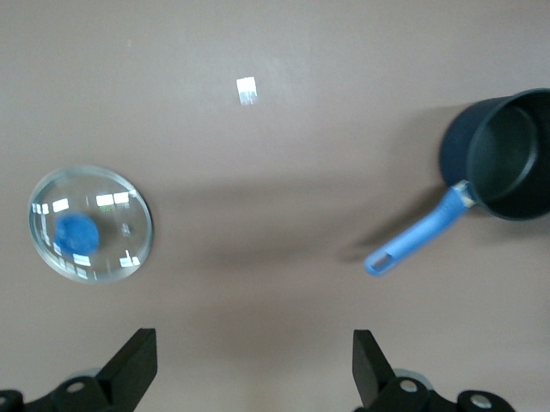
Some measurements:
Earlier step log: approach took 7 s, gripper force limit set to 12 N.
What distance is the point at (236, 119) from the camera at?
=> Estimated at 46.5 cm.
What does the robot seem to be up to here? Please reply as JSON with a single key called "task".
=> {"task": "probably putting the clear lid on the dark pot"}
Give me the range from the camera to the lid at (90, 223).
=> Around 42.9 cm.
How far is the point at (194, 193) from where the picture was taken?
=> Depth: 48.4 cm.
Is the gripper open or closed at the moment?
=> It's open
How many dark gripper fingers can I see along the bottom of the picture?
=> There are two dark gripper fingers.
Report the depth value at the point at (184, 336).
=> That's 53.6 cm.
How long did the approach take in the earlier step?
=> 7 s
